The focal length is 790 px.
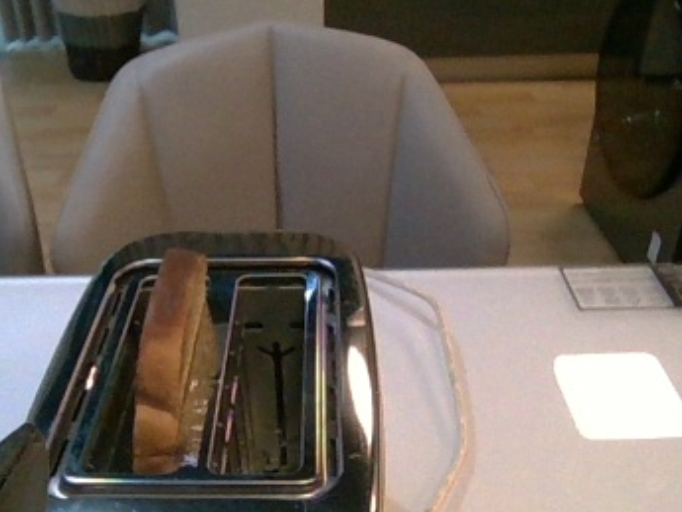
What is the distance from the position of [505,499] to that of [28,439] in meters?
0.496

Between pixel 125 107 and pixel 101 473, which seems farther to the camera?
pixel 125 107

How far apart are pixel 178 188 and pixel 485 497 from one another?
51.8 cm

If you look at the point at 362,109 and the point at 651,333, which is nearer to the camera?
the point at 651,333

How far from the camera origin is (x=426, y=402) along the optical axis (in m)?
0.623

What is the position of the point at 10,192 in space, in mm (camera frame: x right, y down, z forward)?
(-372, -71, 871)

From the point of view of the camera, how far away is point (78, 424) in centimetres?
32.8

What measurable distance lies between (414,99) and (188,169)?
0.879ft

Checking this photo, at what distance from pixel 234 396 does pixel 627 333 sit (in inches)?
18.06

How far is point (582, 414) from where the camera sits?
61.7cm

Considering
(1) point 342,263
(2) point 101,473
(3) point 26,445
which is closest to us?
(3) point 26,445

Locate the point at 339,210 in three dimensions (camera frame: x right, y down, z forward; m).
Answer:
(-0.003, -0.053, 0.940)

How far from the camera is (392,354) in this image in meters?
0.675

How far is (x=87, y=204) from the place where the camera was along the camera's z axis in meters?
0.825

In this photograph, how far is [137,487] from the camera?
0.969 ft

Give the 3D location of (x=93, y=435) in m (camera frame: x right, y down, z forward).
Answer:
(-0.103, 0.075, 0.322)

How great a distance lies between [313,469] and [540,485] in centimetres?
30.0

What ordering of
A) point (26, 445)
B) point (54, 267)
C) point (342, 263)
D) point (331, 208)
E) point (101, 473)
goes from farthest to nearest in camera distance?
1. point (331, 208)
2. point (54, 267)
3. point (342, 263)
4. point (101, 473)
5. point (26, 445)

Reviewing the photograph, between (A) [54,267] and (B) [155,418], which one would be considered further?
(A) [54,267]

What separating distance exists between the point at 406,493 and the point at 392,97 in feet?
1.631

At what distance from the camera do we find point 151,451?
0.317 metres

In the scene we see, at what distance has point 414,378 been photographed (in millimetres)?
647

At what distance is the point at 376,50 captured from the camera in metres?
0.906
